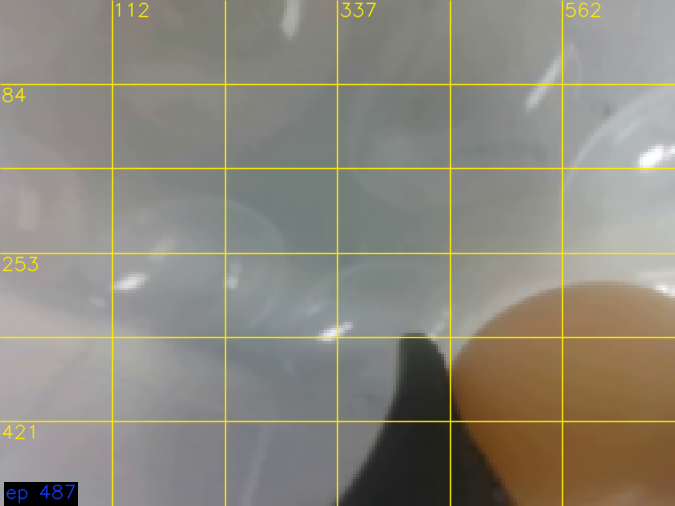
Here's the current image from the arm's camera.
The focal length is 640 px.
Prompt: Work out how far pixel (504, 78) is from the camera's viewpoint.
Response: ~138 millimetres

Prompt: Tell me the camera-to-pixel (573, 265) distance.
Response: ~154 millimetres

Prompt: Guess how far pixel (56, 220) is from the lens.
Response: ~158 millimetres

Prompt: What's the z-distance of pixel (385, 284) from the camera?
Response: ~160 millimetres

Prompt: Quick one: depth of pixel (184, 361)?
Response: ~170 millimetres

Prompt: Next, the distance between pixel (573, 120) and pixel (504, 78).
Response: ~18 millimetres

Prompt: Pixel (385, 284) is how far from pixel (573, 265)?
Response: ~45 millimetres

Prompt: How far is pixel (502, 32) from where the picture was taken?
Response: ~135 millimetres

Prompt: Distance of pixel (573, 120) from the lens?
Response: ~141 millimetres

